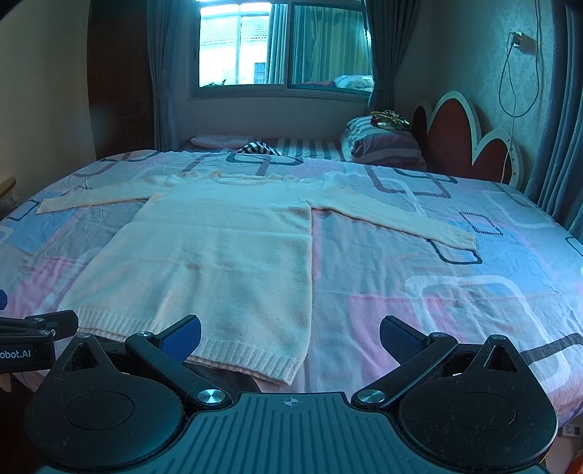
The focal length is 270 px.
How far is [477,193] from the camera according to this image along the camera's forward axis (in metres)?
0.752

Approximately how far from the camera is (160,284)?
0.350 metres

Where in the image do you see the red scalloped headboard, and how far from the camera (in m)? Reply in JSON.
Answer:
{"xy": [470, 146], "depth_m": 1.237}

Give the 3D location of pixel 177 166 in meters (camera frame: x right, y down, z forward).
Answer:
(-0.359, -0.269, 0.782)

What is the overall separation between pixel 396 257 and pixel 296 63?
2283 millimetres

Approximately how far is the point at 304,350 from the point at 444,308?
22.2 centimetres

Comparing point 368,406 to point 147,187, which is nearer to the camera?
point 368,406

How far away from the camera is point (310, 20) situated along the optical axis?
1.763 metres

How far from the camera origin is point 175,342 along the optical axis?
10.2cm

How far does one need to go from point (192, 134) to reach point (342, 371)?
8.184 feet

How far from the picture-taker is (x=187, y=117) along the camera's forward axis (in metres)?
2.148

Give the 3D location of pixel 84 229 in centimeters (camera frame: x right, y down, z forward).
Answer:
(-44.2, -4.7, 45.8)

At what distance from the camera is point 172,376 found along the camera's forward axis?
0.210 feet

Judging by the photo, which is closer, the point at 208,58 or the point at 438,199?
the point at 438,199

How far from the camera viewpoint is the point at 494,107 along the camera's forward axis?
104.1 centimetres

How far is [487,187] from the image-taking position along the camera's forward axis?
81.4 cm

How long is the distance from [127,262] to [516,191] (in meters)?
1.279

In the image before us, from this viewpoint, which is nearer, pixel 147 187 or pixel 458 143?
pixel 147 187
